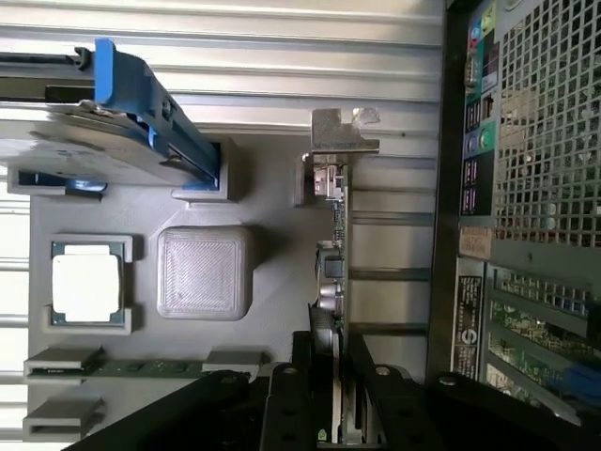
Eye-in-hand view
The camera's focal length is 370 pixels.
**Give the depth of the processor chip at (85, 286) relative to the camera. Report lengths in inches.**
9.2 inches

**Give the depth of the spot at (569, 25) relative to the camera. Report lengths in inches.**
5.9 inches

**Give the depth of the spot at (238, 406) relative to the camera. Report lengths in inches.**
3.7 inches

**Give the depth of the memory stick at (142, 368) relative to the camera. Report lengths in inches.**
9.3 inches

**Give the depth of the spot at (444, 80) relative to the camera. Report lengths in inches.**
9.5 inches

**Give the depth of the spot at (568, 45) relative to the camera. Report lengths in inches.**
5.9 inches

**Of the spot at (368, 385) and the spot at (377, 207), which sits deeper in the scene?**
the spot at (377, 207)

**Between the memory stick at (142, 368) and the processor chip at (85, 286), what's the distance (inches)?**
2.5 inches

